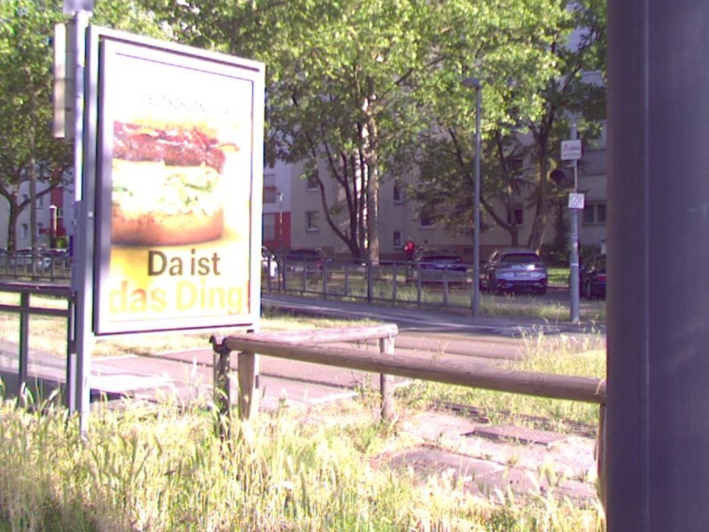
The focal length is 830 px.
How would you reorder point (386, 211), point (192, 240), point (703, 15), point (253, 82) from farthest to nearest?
point (386, 211) > point (253, 82) > point (192, 240) > point (703, 15)

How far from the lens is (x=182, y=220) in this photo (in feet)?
19.0

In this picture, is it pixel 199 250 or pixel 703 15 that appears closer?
pixel 703 15

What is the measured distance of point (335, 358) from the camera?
34.9ft

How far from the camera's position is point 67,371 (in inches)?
356

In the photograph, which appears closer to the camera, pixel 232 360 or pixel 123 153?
pixel 123 153

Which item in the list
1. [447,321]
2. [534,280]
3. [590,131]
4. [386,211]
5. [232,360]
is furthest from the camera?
[386,211]

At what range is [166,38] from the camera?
5660mm

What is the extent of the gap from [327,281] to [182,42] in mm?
13841

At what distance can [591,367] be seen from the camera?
29.3 feet

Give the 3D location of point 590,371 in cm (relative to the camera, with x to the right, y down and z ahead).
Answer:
(246, 106, 869)

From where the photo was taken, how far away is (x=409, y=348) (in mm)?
11758

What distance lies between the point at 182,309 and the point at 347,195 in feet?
128

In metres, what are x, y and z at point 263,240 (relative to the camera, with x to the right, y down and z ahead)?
(-0.68, -0.19, 6.25)

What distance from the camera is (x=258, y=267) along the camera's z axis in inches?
247

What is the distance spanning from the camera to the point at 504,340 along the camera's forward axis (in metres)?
12.7

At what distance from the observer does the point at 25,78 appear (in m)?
33.8

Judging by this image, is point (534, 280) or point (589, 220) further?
point (589, 220)

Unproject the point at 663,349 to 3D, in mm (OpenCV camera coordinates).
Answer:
(4055, 1065, 10927)

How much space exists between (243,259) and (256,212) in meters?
0.35

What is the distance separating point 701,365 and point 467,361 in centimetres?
267

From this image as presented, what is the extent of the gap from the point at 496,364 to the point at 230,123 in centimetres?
503

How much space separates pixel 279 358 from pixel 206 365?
39.0 inches
